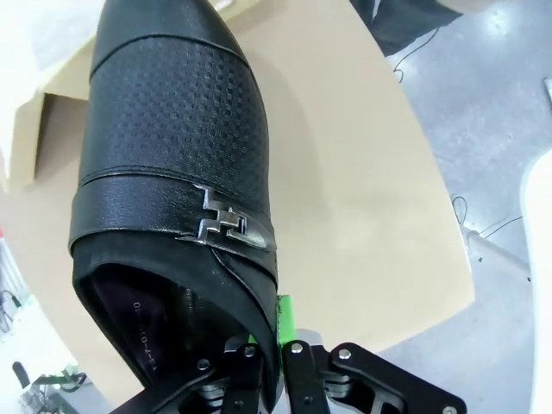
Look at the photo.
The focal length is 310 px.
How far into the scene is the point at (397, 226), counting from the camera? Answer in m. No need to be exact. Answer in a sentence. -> Looking through the camera, the point at (397, 226) is about 0.32 m away.
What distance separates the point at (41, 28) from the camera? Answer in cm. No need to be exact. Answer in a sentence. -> The point at (41, 28) sits 20 cm from the camera.
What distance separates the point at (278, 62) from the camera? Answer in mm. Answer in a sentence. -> Along the camera's viewing axis, the point at (278, 62) is 292 mm out.
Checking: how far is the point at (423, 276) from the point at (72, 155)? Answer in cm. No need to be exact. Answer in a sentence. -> The straight-line distance between the point at (423, 276) and the point at (72, 155) is 45 cm.
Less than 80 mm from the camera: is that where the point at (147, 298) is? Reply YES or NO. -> NO.
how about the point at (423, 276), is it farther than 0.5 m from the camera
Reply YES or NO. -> NO.
